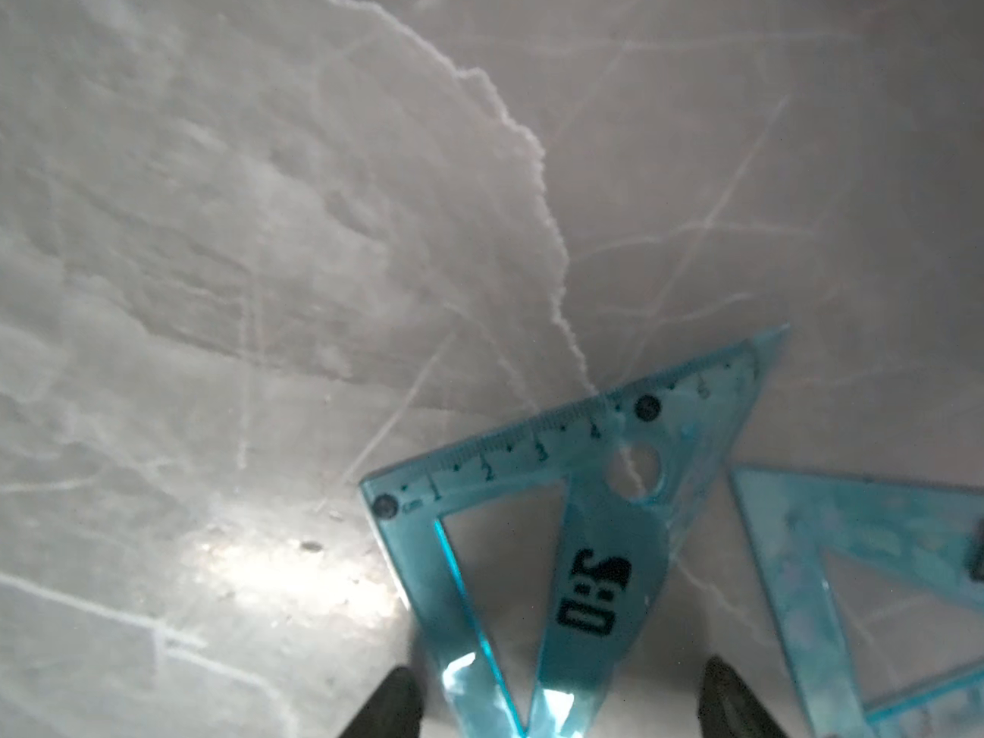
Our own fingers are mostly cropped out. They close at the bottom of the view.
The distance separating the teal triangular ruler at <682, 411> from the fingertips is 0.055 m.
